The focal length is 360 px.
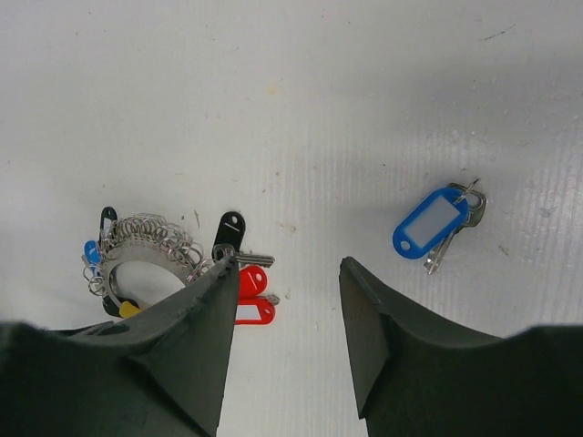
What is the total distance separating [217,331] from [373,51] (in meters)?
0.175

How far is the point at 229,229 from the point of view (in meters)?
0.271

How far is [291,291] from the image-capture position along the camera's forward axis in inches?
9.94

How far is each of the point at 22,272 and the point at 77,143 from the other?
0.229 meters

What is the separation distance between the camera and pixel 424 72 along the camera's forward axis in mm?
188

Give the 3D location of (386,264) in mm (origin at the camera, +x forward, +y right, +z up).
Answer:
(215, 57, -26)

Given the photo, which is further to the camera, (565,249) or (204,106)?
(204,106)

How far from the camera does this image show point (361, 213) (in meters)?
0.218

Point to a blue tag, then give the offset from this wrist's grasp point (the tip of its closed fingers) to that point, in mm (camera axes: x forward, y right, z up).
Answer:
(91, 252), offset (219, -209, -15)

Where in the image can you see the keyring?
[137,241]

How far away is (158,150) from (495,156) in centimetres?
25.0

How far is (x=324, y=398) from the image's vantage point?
0.826ft

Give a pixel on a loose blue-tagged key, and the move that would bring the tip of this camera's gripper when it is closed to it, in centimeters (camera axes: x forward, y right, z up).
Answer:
(435,221), offset (4.6, 8.0, 1.7)

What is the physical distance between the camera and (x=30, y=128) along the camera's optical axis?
0.400m

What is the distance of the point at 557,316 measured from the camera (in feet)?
0.572

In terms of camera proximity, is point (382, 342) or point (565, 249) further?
point (565, 249)

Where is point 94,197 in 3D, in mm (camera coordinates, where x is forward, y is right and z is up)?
(357, -201, 24)

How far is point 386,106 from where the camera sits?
0.201 meters

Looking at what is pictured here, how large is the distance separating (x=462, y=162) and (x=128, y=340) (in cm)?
17.9

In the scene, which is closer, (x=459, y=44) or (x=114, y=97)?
(x=459, y=44)
